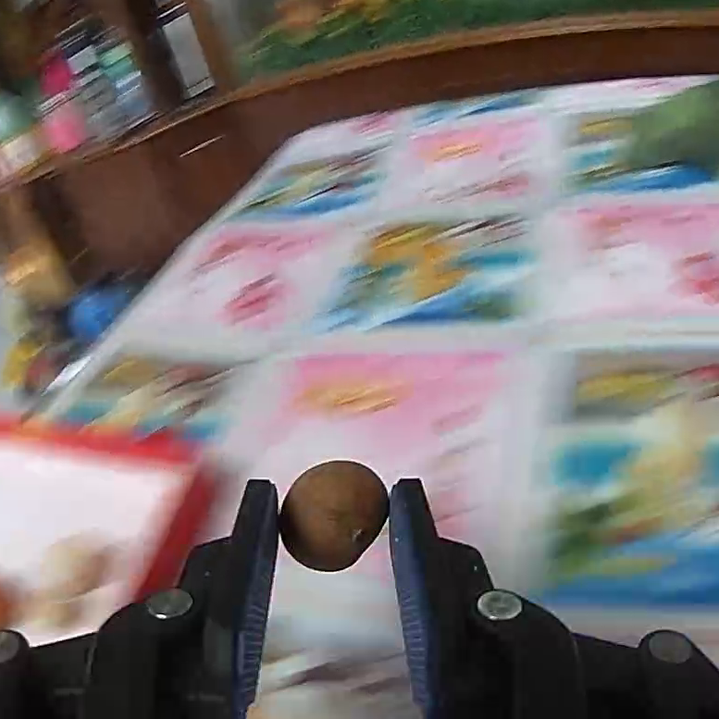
Query: Which way, left or right, should the small round brown fruit seen at <333, 511> be dragged across the image to reach the red-rimmed tray seen at <40, 489>?
Result: Left
Query: Tell me whether the red-rimmed tray seen at <40, 489> has to head closer to the camera or farther from the camera to reach the small round brown fruit seen at <333, 511>.
Result: Closer
Query: Does the small round brown fruit seen at <333, 511> exceed the width that fits between gripper fingers opened to 10 millimeters? (Y/N)
Result: Y
